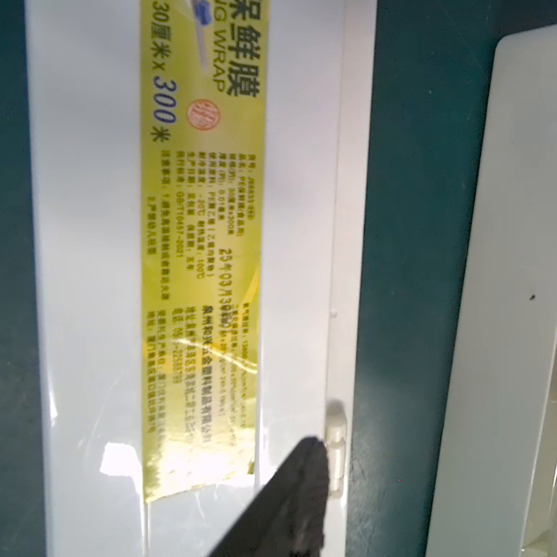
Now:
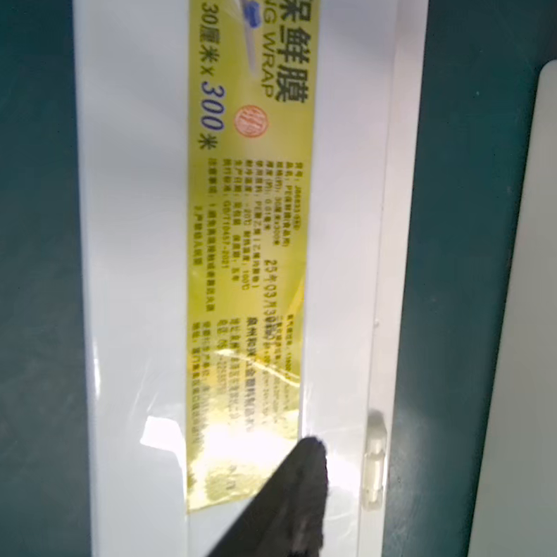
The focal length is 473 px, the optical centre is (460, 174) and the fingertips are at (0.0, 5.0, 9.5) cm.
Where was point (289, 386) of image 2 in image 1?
[247, 374]
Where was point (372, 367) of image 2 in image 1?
[330, 357]
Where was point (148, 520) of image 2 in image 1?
[104, 515]
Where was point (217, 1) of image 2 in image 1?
out of view
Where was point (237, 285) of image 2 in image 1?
[192, 274]
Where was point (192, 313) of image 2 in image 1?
[147, 302]
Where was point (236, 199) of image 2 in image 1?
[189, 190]
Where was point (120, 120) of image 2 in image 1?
[73, 112]
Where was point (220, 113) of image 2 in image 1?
[172, 106]
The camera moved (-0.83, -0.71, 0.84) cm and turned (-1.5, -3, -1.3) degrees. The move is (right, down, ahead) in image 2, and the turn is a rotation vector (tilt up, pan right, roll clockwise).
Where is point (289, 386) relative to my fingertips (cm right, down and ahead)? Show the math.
Same point in image 1: (247, 374)
Lens distortion: small
With the camera's turn undone = (247, 374) rotated by (1.5, 3, 1.3) degrees = (274, 351)
Disparity in y = 351 - 386 = -35 px
Pixels from centre = 351 - 174 = 177 px
Depth = (focal length * move down - pixels from centre * move ahead) / disparity = (473 * (-0.71) - 177 * 0.84) / (-35) = (-335.83 - 148.68) / (-35) = -484.51 / (-35) = 13.8 cm
Right of the camera: about -5.0 cm
Down from the camera: about 5.8 cm
Offset = (right, down, depth) - fingertips = (-5.0, 5.8, 13.8) - (0.0, 5.0, 9.5) = (-5.0, 0.8, 4.3) cm
Is that point where the fingertips would close? no
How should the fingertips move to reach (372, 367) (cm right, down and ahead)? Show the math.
Same point in image 1: (330, 357)
Lens distortion: small
With the camera's turn undone = (330, 357) rotated by (1.5, 3, 1.3) degrees = (354, 338)
Disparity in y = 338 - 367 = -29 px
Pixels from centre = 338 - 174 = 164 px
Depth = (focal length * move down - pixels from centre * move ahead) / disparity = (473 * (-0.71) - 164 * 0.84) / (-29) = (-335.83 - 137.76) / (-29) = -473.59 / (-29) = 16.3 cm
Right of the camera: about -3.0 cm
Down from the camera: about 6.2 cm
Offset = (right, down, depth) - fingertips = (-3.0, 6.2, 16.3) - (0.0, 5.0, 9.5) = (-3.0, 1.2, 6.8) cm
Is that point where the fingertips would close? no
